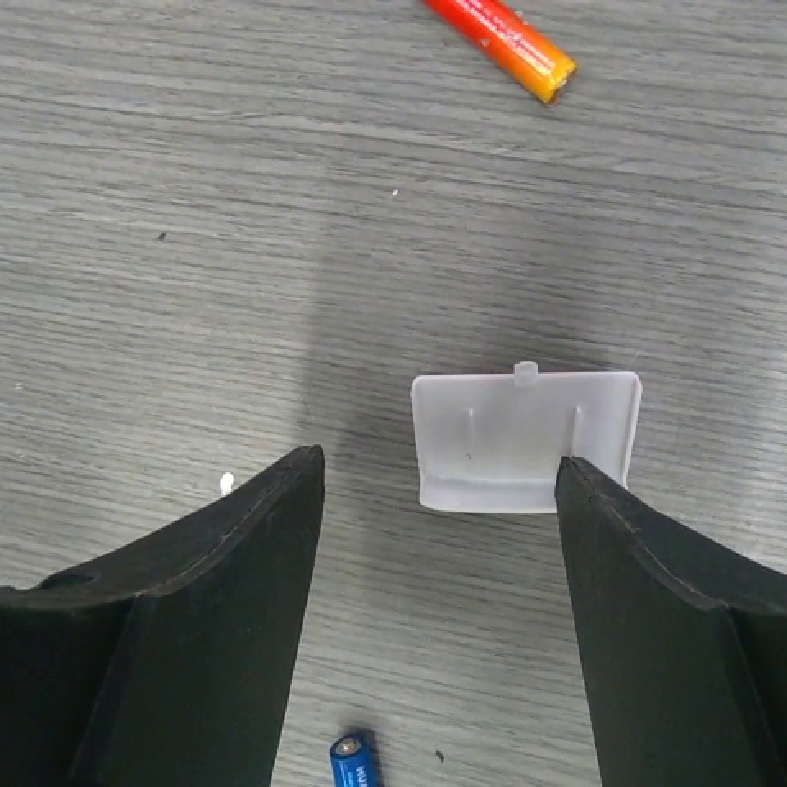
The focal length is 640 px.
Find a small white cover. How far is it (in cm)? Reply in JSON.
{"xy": [492, 433], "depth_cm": 15.3}
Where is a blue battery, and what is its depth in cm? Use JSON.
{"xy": [351, 753], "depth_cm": 15.9}
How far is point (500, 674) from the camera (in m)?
0.16
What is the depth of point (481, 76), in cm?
14.7
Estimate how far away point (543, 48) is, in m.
0.14
